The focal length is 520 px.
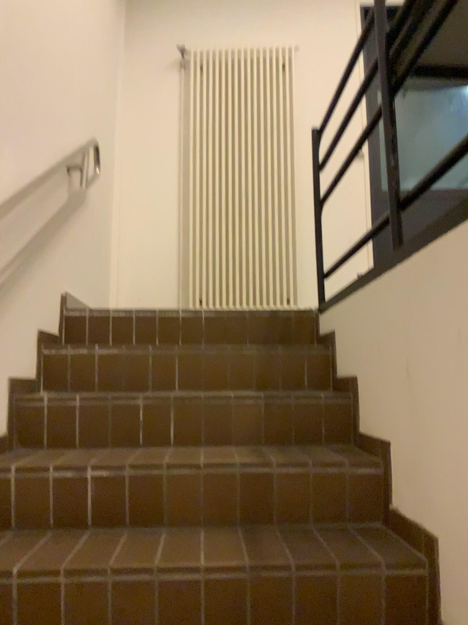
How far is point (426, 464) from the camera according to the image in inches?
47.6

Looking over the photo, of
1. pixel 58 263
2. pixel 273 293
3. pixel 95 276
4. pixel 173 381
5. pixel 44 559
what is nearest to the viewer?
pixel 44 559

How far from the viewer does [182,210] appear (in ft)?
11.9

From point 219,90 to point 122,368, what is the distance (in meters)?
2.48

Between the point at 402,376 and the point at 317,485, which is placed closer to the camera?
the point at 402,376

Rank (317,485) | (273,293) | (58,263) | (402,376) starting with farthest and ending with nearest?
1. (273,293)
2. (58,263)
3. (317,485)
4. (402,376)

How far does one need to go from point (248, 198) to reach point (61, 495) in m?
2.57

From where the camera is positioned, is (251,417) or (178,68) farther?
(178,68)

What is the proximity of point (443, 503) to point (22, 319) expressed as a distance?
145 cm

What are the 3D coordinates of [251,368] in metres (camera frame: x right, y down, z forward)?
(0.07, 0.25, 2.06)

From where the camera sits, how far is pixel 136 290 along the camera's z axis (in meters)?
3.56

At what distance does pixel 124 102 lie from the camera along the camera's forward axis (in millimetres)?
3795

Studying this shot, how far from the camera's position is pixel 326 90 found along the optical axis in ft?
12.1

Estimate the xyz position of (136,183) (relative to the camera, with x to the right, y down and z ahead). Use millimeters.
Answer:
(-694, -880, 3705)

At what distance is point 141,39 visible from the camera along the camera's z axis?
3.86 metres

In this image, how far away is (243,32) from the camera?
3.79 metres

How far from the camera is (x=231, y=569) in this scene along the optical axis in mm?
1175

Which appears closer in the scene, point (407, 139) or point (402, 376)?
point (402, 376)

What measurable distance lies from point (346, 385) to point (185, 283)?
192 centimetres

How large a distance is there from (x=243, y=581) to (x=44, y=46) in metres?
2.07

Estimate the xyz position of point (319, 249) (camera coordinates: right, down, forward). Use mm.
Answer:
(412, -271, 2463)

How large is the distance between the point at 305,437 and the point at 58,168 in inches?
61.3

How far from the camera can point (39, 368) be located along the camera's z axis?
77.5 inches
